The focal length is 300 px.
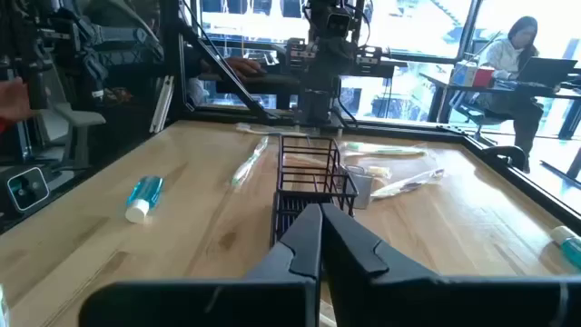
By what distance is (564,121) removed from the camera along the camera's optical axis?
3.294m

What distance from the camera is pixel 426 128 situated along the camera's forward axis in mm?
784

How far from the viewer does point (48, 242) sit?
1.042ft

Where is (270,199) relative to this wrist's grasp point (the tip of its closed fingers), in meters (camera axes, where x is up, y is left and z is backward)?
(-0.033, 0.048, -0.325)

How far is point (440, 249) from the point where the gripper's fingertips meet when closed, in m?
0.310

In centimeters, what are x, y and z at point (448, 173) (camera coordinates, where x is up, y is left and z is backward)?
(-1.8, -29.0, -56.3)

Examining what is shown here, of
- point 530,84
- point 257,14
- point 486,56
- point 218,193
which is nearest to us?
point 218,193

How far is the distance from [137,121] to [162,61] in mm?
172

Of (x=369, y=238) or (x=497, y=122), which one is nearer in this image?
(x=369, y=238)

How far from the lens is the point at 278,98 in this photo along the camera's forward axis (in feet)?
3.658

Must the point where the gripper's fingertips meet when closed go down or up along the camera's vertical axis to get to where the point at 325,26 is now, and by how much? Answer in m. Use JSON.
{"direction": "up", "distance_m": 0.276}

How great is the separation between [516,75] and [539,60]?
175mm

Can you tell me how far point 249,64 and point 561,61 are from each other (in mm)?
2634

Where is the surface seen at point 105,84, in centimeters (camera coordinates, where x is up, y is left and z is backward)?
(20.9, 50.1, -76.8)

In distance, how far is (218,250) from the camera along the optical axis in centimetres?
32.9

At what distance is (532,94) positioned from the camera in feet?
7.864

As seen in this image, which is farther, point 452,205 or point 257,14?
point 257,14

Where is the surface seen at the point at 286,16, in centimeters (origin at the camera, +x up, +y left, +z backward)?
(158.5, 10.8, -315.7)

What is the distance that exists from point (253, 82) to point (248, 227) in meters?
0.794

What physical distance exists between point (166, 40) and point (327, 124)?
425 millimetres

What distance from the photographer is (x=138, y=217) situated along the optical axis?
1.186 ft

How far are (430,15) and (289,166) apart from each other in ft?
11.879

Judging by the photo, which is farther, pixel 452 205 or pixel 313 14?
pixel 313 14

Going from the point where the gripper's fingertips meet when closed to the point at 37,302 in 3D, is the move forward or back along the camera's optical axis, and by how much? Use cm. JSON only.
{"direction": "forward", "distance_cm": 14.2}

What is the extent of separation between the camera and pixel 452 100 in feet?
9.862

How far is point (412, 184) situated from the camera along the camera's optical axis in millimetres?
502

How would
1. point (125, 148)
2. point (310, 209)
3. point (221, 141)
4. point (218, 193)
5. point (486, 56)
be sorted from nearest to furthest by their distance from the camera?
point (310, 209) < point (218, 193) < point (125, 148) < point (221, 141) < point (486, 56)
